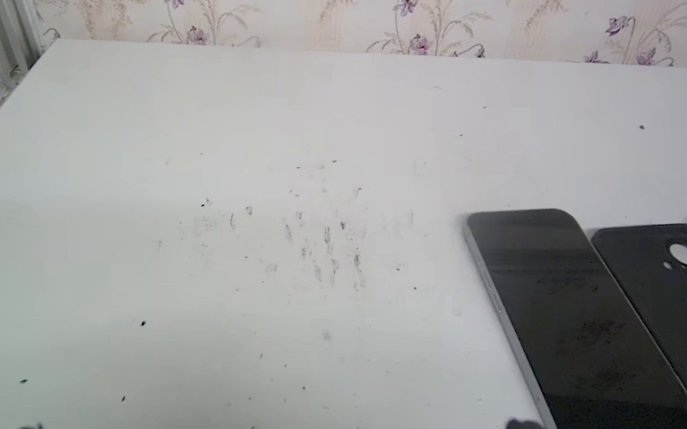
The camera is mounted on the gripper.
Q: distance between the spot at x=513, y=223 and the spot at x=652, y=324 (cm)?
Answer:
Roughly 8.5 centimeters in a straight line.
How long would a straight line from the spot at x=94, y=404 to the spot at x=319, y=207 be (cm)?
Answer:
roughly 17.4 centimeters
I need the depth offset of the spot at x=513, y=223 relative to the spot at x=340, y=334, please. Report lengths in cm.
Answer:
My estimate is 6.0 centimeters.
Identify the one closer to the camera: the spot at x=94, y=404 or the spot at x=319, y=207.
Answer:
The spot at x=94, y=404 is in front.
Guess how far the spot at x=355, y=346 is from the lens. Report lengths in cm.
Answer:
It's about 25.7 centimeters away.
